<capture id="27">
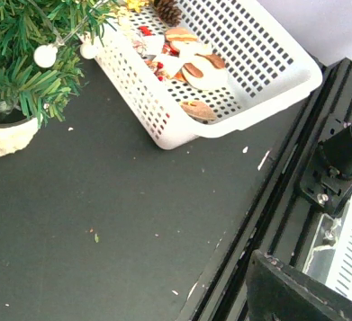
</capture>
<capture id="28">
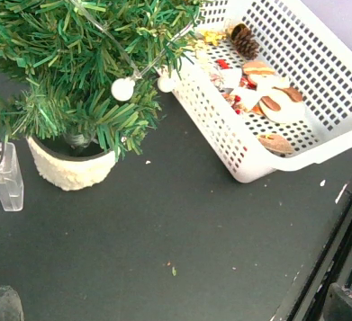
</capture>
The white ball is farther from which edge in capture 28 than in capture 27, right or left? Left
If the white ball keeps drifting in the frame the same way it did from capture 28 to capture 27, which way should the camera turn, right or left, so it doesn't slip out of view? Left
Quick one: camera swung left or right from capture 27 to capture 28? Left
